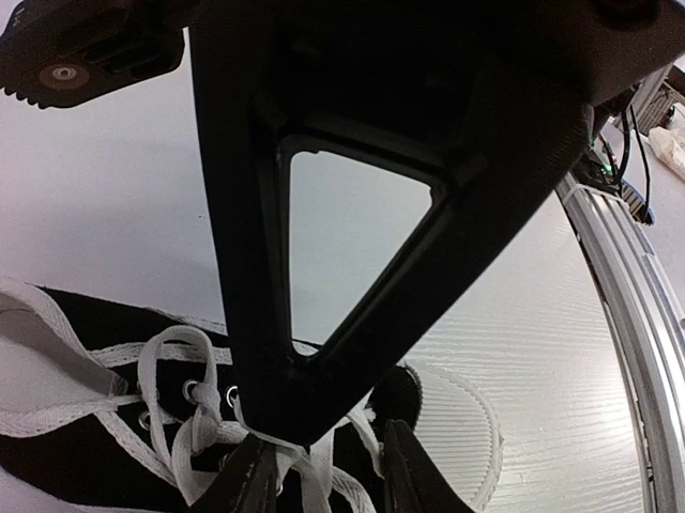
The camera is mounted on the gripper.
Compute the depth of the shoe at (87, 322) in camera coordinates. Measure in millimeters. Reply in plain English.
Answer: The shoe at (87, 322) sits 96 millimeters from the camera.
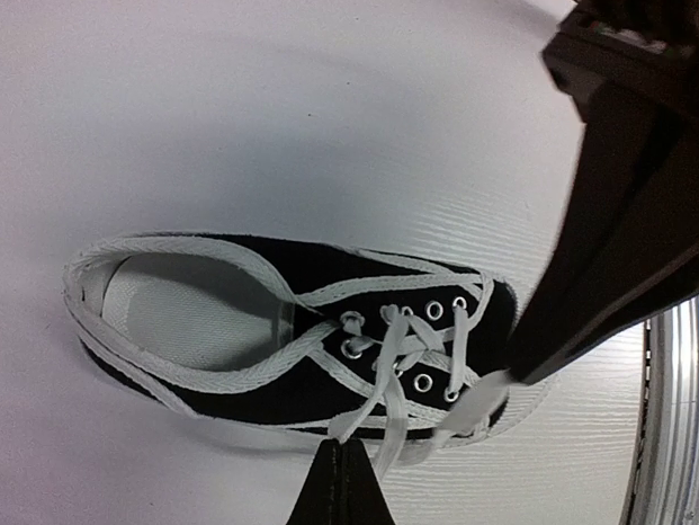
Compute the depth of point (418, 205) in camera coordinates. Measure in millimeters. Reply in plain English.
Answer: Point (418, 205) sits 232 millimeters from the camera.
